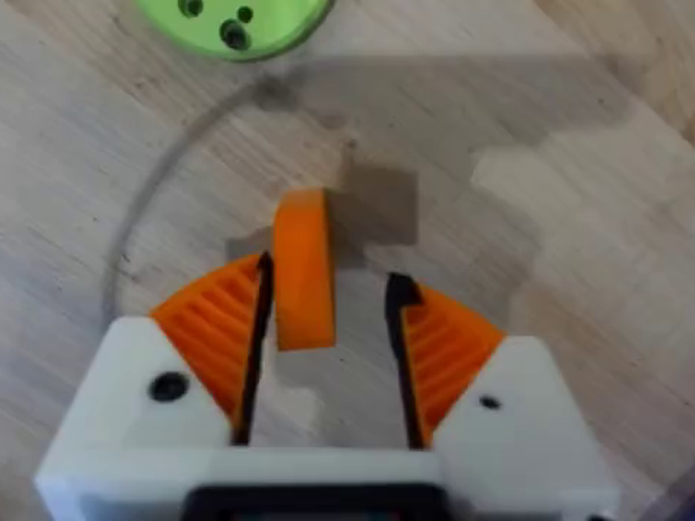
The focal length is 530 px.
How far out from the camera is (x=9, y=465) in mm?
287

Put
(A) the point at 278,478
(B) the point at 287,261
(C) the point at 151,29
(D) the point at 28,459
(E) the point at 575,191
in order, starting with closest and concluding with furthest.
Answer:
1. (A) the point at 278,478
2. (B) the point at 287,261
3. (C) the point at 151,29
4. (E) the point at 575,191
5. (D) the point at 28,459

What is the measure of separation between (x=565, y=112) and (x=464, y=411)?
162mm

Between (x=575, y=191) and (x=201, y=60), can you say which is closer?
(x=201, y=60)

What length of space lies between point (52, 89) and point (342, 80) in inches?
5.10

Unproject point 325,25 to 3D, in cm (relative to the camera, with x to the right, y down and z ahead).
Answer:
(-1.0, -10.2, 22.6)

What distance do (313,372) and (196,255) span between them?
85mm

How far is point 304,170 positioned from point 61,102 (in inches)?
4.47

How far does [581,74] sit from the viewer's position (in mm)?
236

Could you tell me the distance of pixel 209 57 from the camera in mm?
228

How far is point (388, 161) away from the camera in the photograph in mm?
244

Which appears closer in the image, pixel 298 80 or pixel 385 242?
pixel 298 80

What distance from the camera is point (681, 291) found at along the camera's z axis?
0.879ft

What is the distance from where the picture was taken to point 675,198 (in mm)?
254

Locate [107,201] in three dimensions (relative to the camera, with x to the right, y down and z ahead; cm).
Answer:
(-11.3, -2.8, 24.6)

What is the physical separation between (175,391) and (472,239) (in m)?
0.163

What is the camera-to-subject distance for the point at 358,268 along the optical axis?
0.851 feet

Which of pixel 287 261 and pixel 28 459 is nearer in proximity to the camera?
pixel 287 261

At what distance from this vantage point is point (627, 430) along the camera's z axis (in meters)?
0.291

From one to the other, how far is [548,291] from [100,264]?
220 millimetres

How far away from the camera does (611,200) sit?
253mm

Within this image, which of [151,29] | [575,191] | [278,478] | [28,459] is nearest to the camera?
[278,478]

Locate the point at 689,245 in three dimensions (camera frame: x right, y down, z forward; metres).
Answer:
(0.164, -0.007, 0.261)
